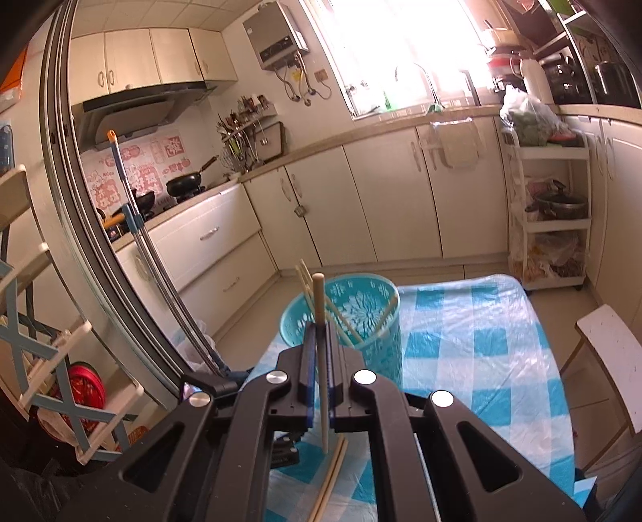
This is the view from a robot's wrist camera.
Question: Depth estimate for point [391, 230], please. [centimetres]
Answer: 123.3 centimetres

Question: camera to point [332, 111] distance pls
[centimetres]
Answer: 148.5 centimetres

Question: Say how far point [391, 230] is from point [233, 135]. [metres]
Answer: 1.485 metres

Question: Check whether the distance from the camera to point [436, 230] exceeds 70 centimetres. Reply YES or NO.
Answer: YES

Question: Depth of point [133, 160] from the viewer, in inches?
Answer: 49.5 inches

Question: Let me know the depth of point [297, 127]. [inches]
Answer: 64.6 inches

